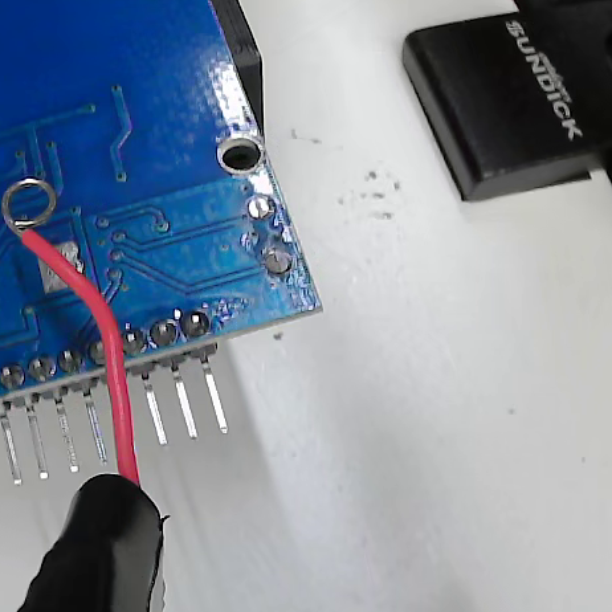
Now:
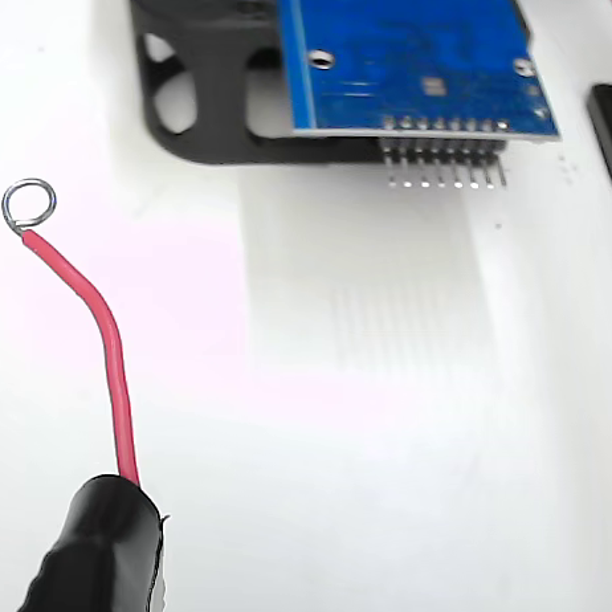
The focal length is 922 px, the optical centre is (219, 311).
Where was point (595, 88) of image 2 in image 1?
[409, 36]
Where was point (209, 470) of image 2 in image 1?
out of view
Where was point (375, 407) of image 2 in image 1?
out of view
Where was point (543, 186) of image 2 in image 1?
[348, 245]
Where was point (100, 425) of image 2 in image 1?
out of view
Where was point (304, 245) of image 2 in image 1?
out of view
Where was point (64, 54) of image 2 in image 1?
out of view
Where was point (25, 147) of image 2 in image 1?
out of view
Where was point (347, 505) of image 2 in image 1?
out of view
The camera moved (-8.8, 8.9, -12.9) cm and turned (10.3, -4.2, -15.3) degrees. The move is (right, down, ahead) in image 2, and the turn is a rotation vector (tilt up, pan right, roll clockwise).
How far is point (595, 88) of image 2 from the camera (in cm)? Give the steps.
Same point in image 1: (409, 36)
Lens distortion: too large to triangulate
Estimated depth ≈ 38.2 cm
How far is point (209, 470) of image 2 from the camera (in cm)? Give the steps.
Same point in image 1: out of view, so can't triangulate
Estimated depth ≈ 30.0 cm
